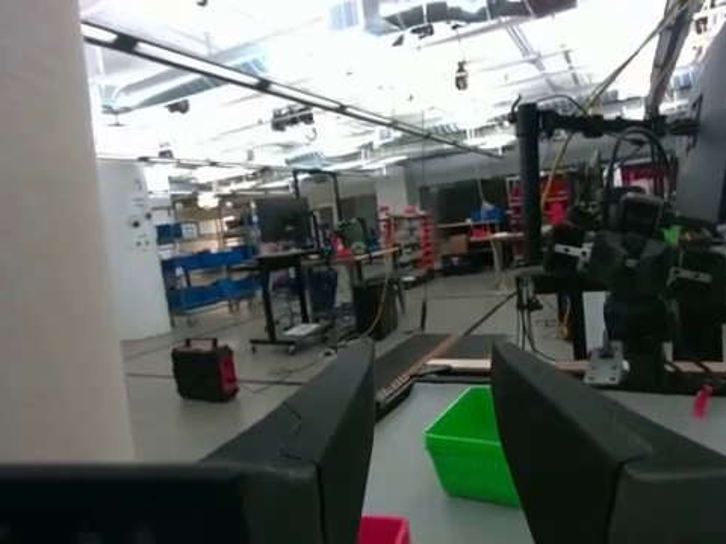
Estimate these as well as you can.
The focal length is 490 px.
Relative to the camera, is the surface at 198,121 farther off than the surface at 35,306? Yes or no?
yes
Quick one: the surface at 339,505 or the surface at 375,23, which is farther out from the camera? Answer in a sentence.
As for the surface at 375,23 and the surface at 339,505, the farther away is the surface at 375,23.
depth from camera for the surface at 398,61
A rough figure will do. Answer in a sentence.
From the look of it, the surface at 398,61 is 453 cm from the camera.
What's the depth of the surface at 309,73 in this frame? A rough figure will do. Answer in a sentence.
The range from the camera to the surface at 309,73 is 437 cm.
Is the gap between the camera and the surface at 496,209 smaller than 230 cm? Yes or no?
no
